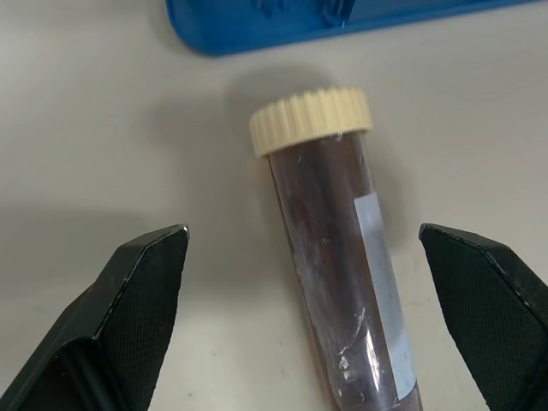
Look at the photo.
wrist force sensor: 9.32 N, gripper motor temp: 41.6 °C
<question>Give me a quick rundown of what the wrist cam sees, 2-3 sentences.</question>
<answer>A capped tube with dark brown contents and a pale label strip lies on a light surface between two dark gripper fingers. Part of a blue plastic object shows at the top edge. The tube runs out of frame at the bottom.</answer>
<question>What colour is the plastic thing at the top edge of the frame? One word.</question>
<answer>Blue</answer>
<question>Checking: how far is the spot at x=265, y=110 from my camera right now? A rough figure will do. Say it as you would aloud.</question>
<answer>Ten centimetres</answer>
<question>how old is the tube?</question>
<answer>Can't tell the tube's age from a photo.</answer>
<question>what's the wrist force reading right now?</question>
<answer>The wrist force sensor reads 9.32 N.</answer>
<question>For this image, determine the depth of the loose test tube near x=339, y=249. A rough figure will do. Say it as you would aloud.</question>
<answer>Ten centimetres</answer>
